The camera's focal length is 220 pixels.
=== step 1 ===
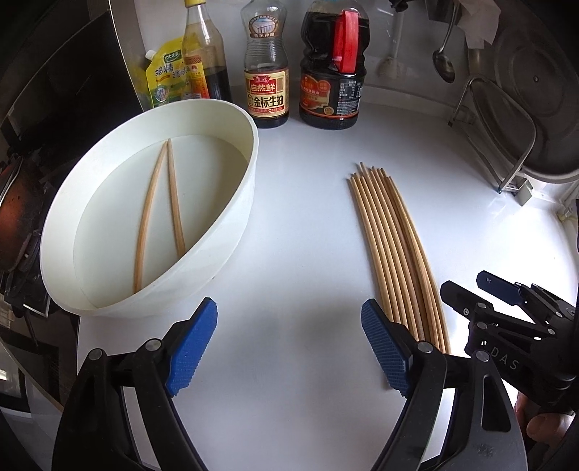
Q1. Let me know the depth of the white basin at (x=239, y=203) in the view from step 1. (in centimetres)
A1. 15.2 centimeters

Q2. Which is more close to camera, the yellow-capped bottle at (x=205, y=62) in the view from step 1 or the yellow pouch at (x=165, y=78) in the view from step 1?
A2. the yellow-capped bottle

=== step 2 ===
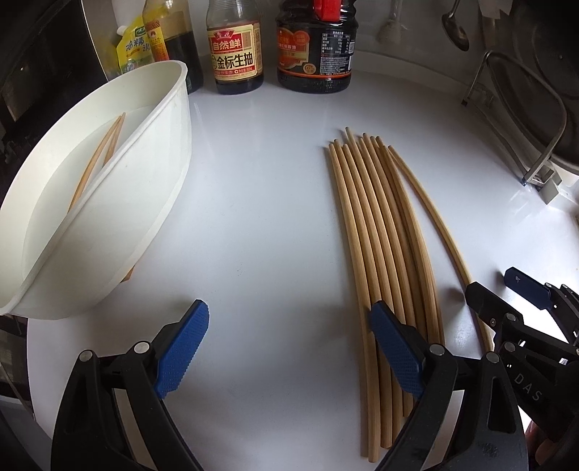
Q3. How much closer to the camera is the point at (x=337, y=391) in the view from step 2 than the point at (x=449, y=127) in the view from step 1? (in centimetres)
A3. 26.3 centimeters

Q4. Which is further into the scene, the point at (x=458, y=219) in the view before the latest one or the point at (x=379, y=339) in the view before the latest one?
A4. the point at (x=458, y=219) in the view before the latest one

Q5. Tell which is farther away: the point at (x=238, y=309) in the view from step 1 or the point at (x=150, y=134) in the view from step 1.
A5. the point at (x=150, y=134) in the view from step 1

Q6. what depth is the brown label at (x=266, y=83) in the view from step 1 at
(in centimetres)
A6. 24.8 centimeters

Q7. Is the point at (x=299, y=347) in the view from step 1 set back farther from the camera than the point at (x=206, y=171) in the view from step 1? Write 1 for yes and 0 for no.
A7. 0

